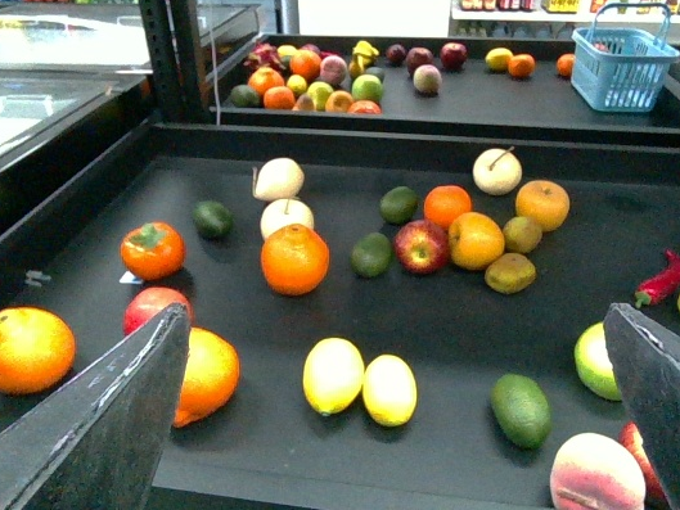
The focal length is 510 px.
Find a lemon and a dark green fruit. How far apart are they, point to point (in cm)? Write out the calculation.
Lemon: at (390, 389), depth ≈ 54.4 cm
Dark green fruit: at (521, 409), depth ≈ 51.4 cm
Difference in the image plane ≈ 13.1 cm
Depth difference = 54.4 - 51.4 = 3.0 cm
Straight-line distance = sqrt(difference in the image plane^2 + depth difference^2) = sqrt(13.1^2 + 3.0^2) = 13.4 cm
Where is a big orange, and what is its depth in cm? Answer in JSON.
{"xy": [296, 260], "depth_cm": 69.6}
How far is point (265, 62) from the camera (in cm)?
155.5
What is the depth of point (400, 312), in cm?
69.5
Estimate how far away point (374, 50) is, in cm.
174.5
